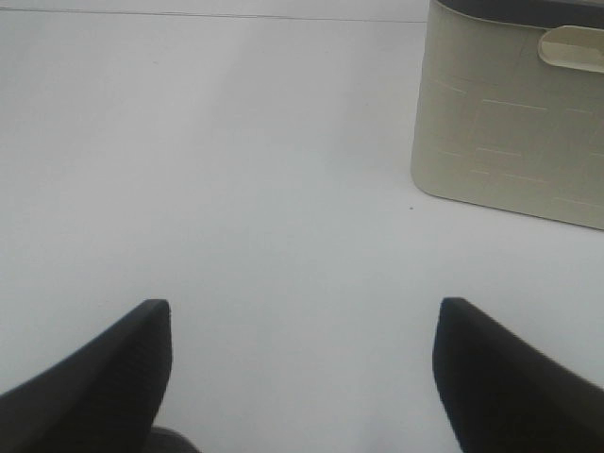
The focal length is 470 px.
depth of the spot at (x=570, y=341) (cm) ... 36.2
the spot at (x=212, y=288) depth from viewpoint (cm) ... 39.5
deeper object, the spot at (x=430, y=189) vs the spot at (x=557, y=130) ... spot at (x=430, y=189)
